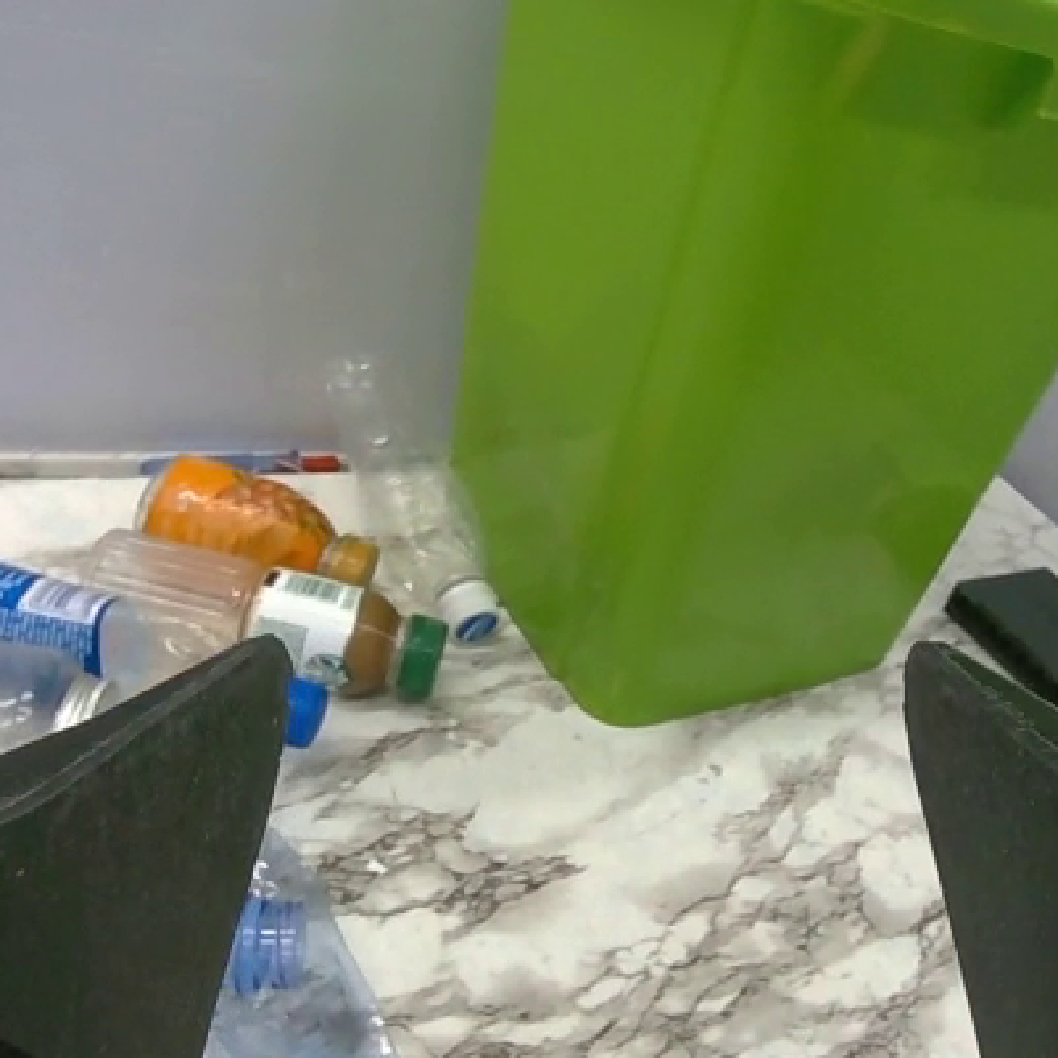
the bottle located at x=201, y=502 actual length:
11.8 cm
estimated 3D distance, the bottle located at x=201, y=502 to the bin located at x=829, y=172:
34.5 cm
closer: the bin or the bottle located at x=201, y=502:
the bin
